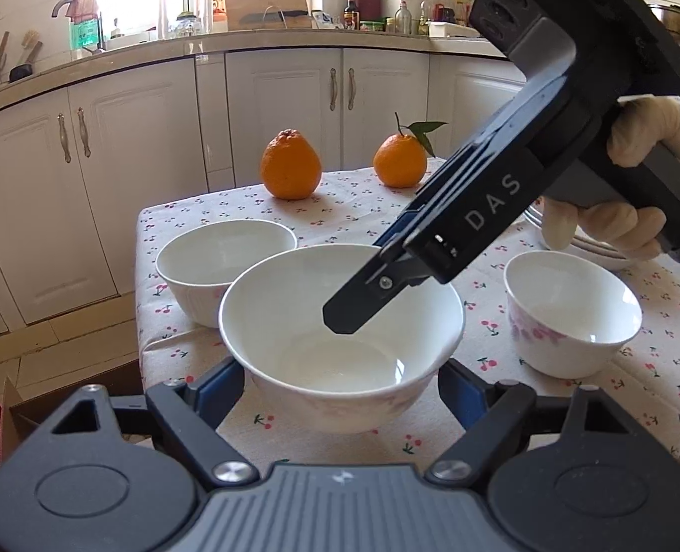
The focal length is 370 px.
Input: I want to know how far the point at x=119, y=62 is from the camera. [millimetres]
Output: The point at x=119, y=62 appears at a camera distance of 719 millimetres.
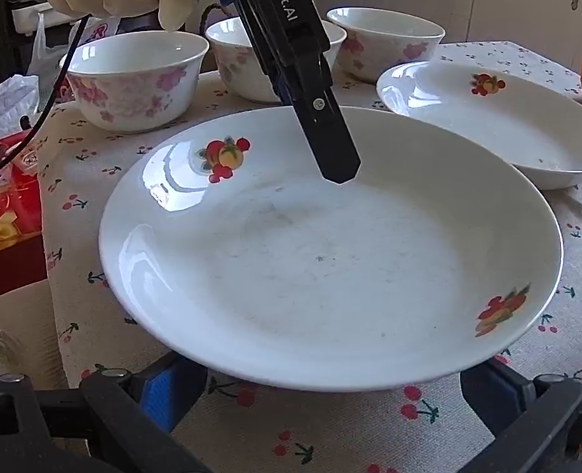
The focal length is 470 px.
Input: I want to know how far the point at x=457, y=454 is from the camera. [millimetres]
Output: The point at x=457, y=454 appears at a camera distance of 147 millimetres.
